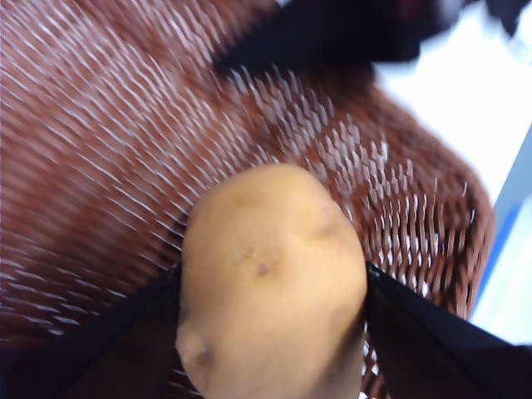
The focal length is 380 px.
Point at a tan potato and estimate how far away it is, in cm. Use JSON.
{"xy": [274, 278], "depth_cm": 10.2}
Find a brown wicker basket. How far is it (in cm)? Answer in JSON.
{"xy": [122, 125], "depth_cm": 18.7}
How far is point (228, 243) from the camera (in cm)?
10.9
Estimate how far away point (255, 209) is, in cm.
11.3
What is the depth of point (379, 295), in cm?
11.1
